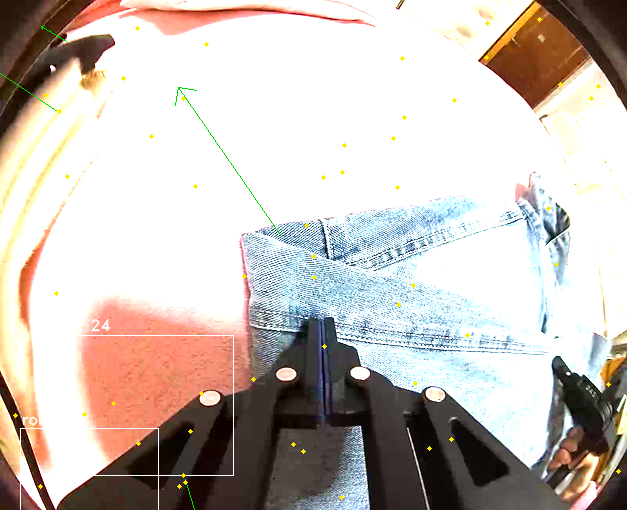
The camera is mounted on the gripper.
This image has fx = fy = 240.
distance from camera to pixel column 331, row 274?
roughly 4.1 inches

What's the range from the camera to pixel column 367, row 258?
roughly 4.3 inches

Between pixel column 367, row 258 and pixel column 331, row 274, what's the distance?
roughly 0.8 inches

